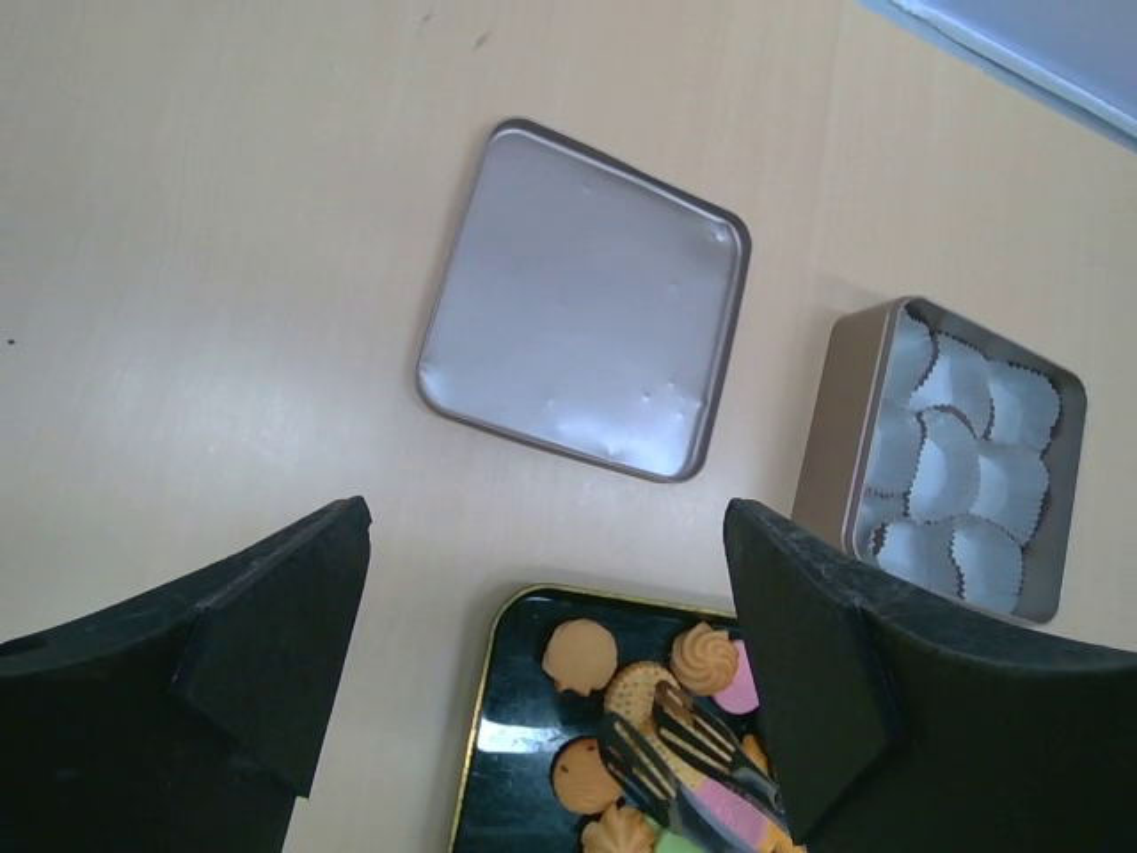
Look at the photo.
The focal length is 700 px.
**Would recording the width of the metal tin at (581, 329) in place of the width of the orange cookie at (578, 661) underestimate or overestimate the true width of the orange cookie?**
overestimate

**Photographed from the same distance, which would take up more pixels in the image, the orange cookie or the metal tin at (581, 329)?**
the metal tin

